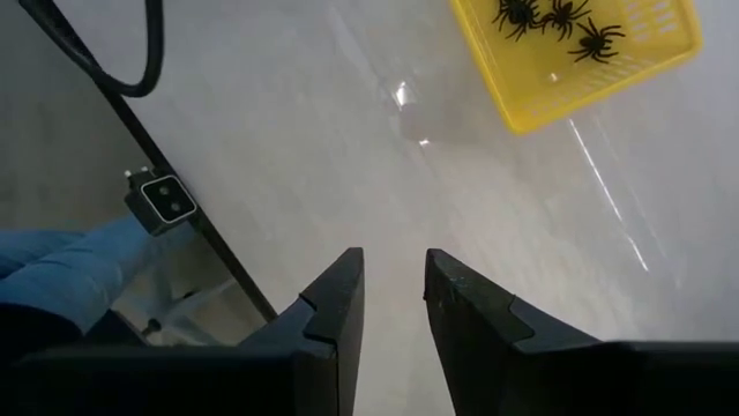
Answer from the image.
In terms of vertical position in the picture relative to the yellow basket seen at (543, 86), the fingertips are further down.
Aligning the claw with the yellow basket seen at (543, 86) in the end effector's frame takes 4.7 inches to the right and 1.6 inches up.
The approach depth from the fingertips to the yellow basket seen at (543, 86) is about 7.7 inches.
